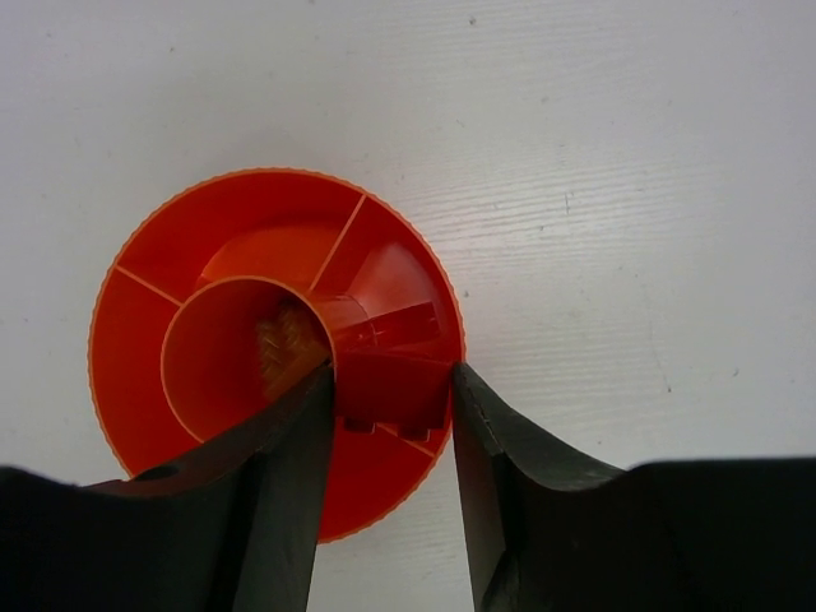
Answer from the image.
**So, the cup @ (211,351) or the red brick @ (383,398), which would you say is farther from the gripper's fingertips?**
the cup

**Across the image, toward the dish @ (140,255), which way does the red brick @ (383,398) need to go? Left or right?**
left

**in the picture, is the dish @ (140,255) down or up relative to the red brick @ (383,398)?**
up

